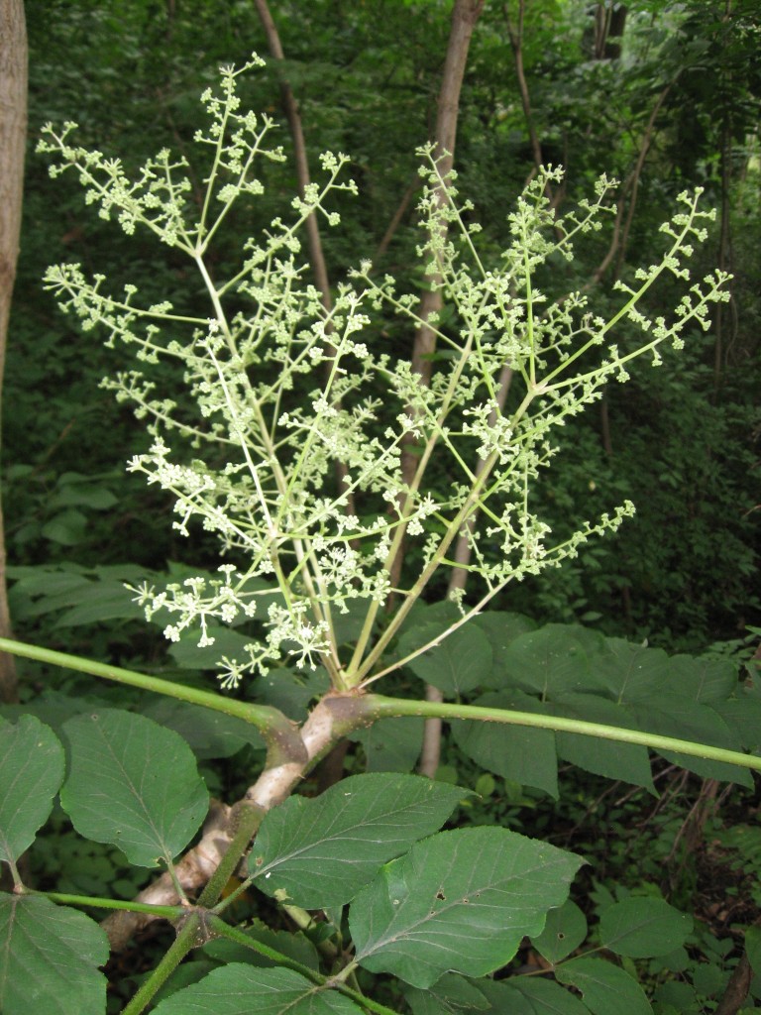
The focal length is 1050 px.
Say the depth of the spot at (148, 763). Measure in millimeters. Answer in a sentence.
The distance from the camera to the spot at (148, 763) comes out to 520 mm.

Tell me how far into the scene the sunlit leaf @ (132, 786) sits, measured from the camera. Measure in millimeters. Answer in a sentence.
The sunlit leaf @ (132, 786) appears at a camera distance of 516 mm.

What's the spatial distance between the thick woody stem @ (225, 817) and the sunlit leaf @ (132, 786)? Measure in millimeters. Answer in a sentence.
The distance from the thick woody stem @ (225, 817) to the sunlit leaf @ (132, 786) is 72 mm.

Compute the depth of the green leaflet @ (459, 904) in camera coordinates. Measure in millimeters. Answer in a sentence.
In this image, the depth of the green leaflet @ (459, 904) is roughly 448 mm.

distance the green leaflet @ (459, 904) and the spot at (295, 704)
Measure in millimeters. Answer in a sentence.
In the real scene, the green leaflet @ (459, 904) and the spot at (295, 704) are separated by 258 mm, point to point.

Need depth of the thick woody stem @ (225, 817) from the camera. Measure in millimeters. Answer in a sentence.
The thick woody stem @ (225, 817) appears at a camera distance of 568 mm.

